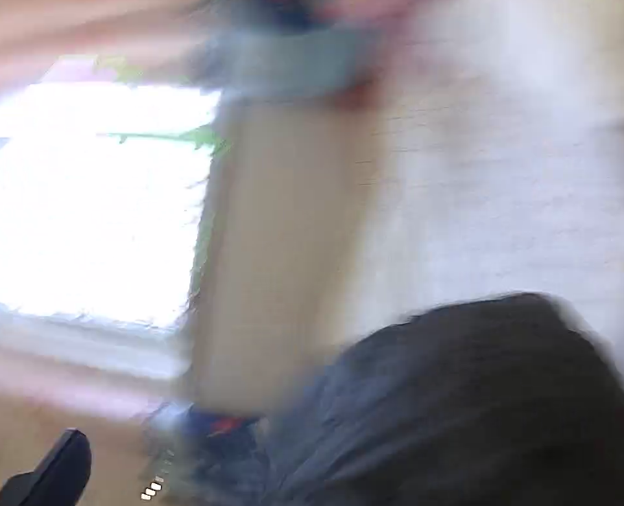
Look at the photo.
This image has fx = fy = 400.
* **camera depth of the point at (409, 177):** 64.1 centimetres.
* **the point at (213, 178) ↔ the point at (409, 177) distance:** 57.1 centimetres.
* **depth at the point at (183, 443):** 105.1 centimetres.
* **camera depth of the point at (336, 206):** 102.6 centimetres.
